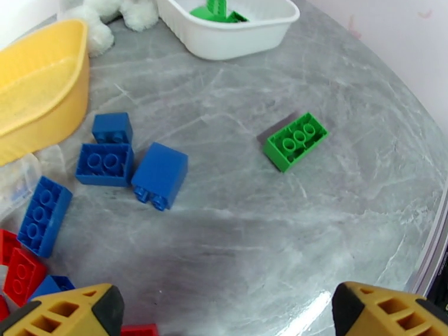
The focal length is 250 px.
Q: If this photo were rotated 360 degrees, which side would the plush toy be on, right or left?
A: left
Q: If you had to point to where the plush toy is, would you point right or left of centre?
A: left
